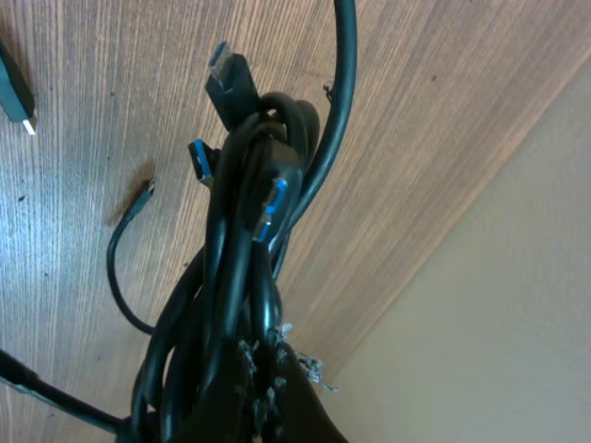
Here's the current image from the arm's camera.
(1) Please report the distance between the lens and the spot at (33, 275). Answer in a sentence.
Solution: It's about 10.5 inches away.
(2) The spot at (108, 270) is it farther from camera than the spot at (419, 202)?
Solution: no
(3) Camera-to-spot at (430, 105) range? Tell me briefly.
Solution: Looks like 13.8 inches.
